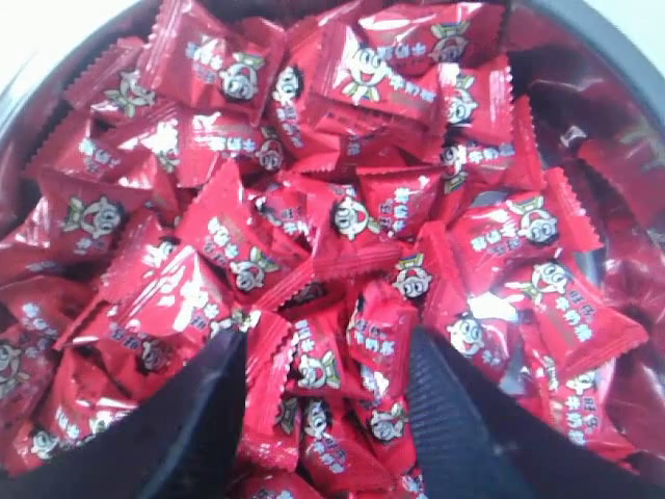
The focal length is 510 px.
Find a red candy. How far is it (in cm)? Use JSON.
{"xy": [204, 62], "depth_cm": 15.3}
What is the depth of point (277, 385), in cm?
15.1
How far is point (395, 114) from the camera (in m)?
0.150
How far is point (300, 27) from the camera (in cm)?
15.6
